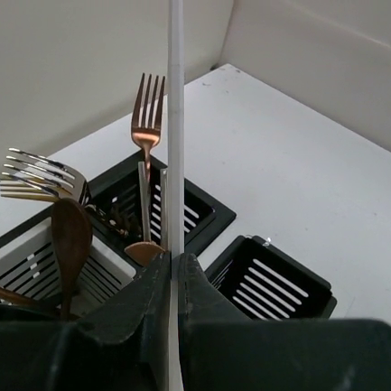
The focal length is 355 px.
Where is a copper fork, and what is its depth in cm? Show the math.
Position in the image: (146, 126)
Edges: (130, 123), (160, 125)
Apparent span = sqrt((160 - 130)^2 + (125 - 123)^2) = 30 px
True span: about 2.5 cm
Depth = focal length * true span / apparent span = 355 * 2.5 / 30 = 29.6 cm
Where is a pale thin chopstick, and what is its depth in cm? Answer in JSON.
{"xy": [175, 135], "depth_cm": 14.0}
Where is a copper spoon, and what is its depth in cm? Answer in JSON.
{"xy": [70, 239], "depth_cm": 23.9}
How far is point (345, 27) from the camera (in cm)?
56.9
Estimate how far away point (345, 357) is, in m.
0.031
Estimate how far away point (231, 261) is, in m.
0.279
